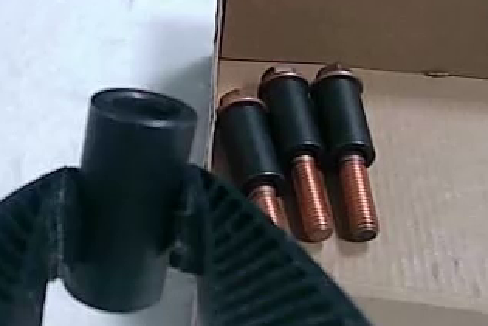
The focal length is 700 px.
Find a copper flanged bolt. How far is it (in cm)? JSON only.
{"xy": [336, 89], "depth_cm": 26.0}
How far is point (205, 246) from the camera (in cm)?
11.3
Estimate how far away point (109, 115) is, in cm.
12.6
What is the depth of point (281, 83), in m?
0.259
